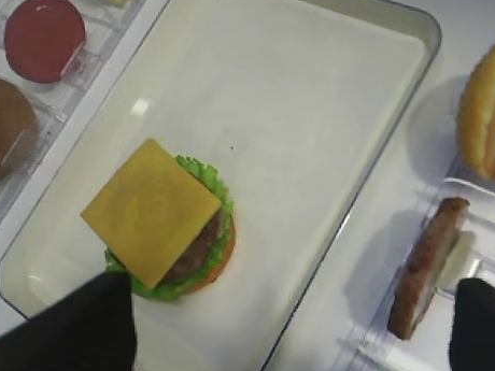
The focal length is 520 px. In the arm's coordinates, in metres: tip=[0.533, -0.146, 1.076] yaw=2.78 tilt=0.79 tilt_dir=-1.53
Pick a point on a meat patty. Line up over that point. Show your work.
Meat patty: pixel (194, 257)
Where the gripper would land: (439, 349)
Offset right in the picture ≈ -0.166 m
Offset up in the picture ≈ 0.066 m
Picture right, in the arm's axes = (cos(yaw), sin(yaw)) = (cos(2.78), sin(2.78)) = (-0.935, 0.354)
Picture up, in the arm's axes = (-sin(yaw), cos(yaw)) = (-0.354, -0.935)
Move = offset right × picture right + offset up × picture up = -0.166 × (-0.935, 0.354) + 0.066 × (-0.354, -0.935) = (0.132, -0.120) m
New position = tip + move = (0.533, -0.146) + (0.132, -0.120) = (0.665, -0.266) m
Length of the move = √(0.132² + (-0.120)²) = 0.178 m
Lined up to begin with (within 0.02 m)? 0.178 ≥ 0.02, so no
